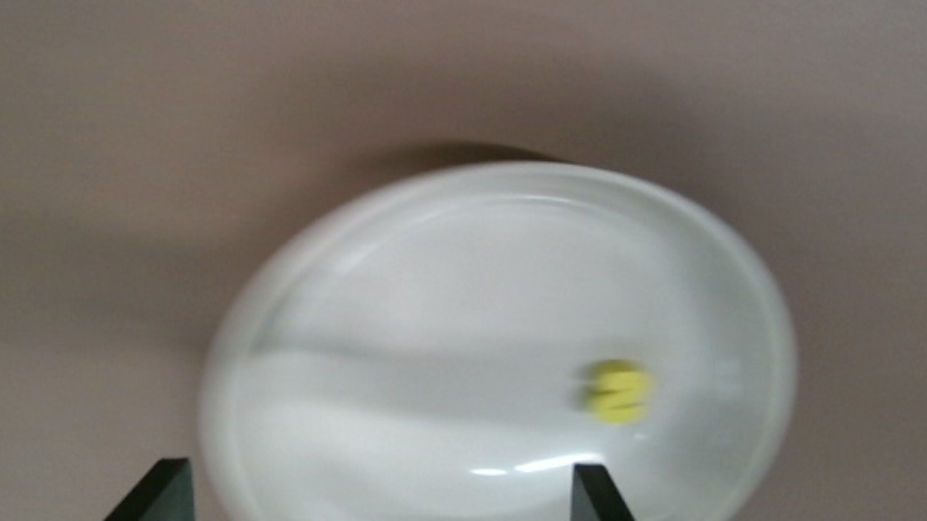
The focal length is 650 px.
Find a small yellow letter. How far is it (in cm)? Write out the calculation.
Location: (618, 390)
Opposite edges: (586, 387), (646, 395)
Size in the image = √((646 − 586)² + (395 − 387)²) = 61 px
True size ≈ 2.2 cm
Depth = focal length × true size / size in the image = 650 × 2.2 / 61 = 23.4 cm
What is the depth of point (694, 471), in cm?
25.3
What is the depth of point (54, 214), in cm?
20.9
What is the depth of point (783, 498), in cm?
28.0
